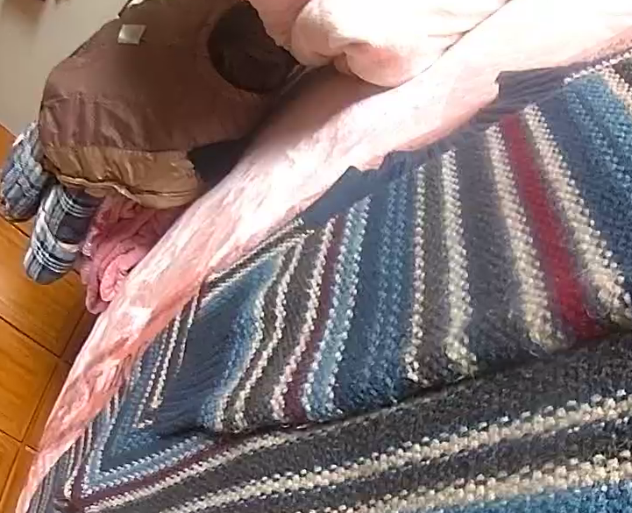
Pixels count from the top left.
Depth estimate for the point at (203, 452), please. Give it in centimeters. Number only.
26.0

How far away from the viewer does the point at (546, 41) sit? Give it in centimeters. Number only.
34.4

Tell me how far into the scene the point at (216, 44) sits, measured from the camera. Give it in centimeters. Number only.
76.9

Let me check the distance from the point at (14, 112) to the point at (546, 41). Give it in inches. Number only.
94.6

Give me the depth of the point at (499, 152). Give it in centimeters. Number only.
23.3

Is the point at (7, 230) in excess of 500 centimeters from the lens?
No.

